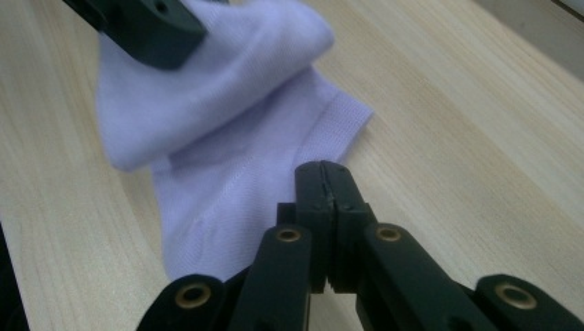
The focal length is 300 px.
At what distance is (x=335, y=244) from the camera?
0.07 metres

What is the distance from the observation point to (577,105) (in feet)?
0.43

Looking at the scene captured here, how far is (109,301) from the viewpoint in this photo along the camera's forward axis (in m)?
0.11

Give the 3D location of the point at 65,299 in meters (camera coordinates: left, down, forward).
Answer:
(0.085, 0.050, 0.111)

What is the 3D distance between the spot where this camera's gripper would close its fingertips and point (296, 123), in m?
0.02

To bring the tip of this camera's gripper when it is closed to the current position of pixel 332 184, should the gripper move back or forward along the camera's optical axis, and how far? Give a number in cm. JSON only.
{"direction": "back", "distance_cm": 2.8}

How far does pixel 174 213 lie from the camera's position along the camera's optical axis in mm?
121

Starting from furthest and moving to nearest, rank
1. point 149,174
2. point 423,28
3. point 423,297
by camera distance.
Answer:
point 423,28 → point 149,174 → point 423,297

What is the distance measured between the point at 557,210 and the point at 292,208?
10.9 cm

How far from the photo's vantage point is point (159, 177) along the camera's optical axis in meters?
0.13

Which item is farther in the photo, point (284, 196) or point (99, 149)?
point (99, 149)

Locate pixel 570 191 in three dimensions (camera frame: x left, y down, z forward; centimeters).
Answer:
(-11.1, 1.0, 11.8)

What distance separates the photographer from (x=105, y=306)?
11.0 centimetres

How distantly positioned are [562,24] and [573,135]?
0.204 ft

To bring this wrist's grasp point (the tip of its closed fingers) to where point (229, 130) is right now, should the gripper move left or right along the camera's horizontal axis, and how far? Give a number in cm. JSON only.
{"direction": "left", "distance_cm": 3.2}

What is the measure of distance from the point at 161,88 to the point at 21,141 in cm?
8.5

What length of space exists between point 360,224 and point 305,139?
0.152 feet

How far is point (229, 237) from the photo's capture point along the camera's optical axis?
3.79 inches

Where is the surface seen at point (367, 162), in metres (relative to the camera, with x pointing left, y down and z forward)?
(-0.032, -0.001, 0.126)

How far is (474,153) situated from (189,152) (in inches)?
4.58

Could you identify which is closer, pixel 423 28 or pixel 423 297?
pixel 423 297

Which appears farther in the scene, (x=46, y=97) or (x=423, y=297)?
(x=46, y=97)

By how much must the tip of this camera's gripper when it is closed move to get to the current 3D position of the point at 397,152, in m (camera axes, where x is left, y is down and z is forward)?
(-0.036, -0.012, 0.015)

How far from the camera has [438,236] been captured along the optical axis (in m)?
0.11

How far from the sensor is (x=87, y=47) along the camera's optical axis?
6.10 inches

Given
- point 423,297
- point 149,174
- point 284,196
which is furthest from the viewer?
point 149,174

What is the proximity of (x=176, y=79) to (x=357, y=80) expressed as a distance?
80 millimetres
